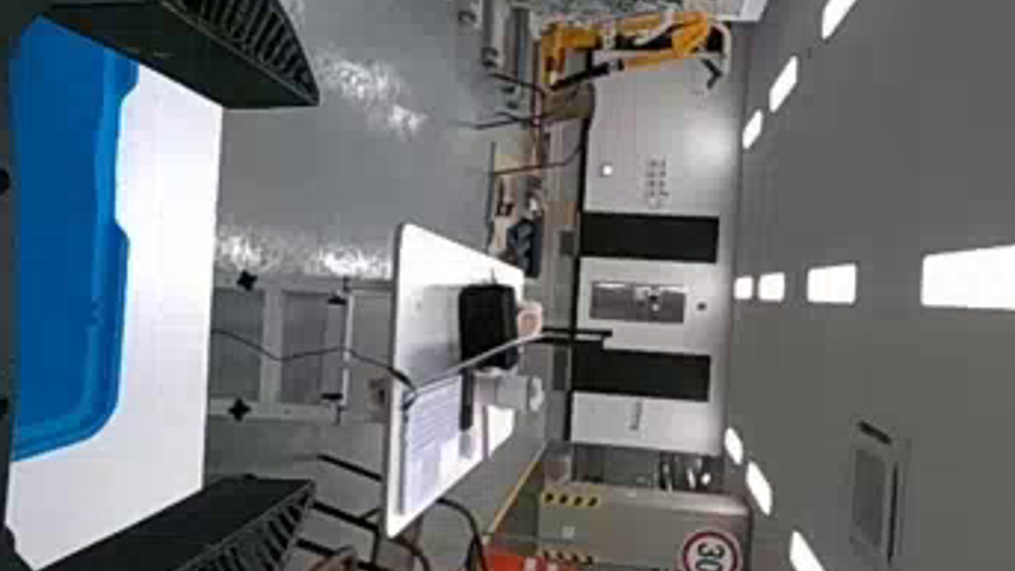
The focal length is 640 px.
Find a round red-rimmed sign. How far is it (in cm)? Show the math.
Location: (711, 557)
Endpoints: (682, 559), (741, 559)
Apparent size = 741 - 682 = 59 px
Actual size ≈ 44.5 cm
Distance = focal length * actual size / apparent size = 640 * 44.5 / 59 = 482.7 cm
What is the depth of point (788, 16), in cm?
719.1
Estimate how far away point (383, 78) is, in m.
2.765
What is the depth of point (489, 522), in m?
5.687
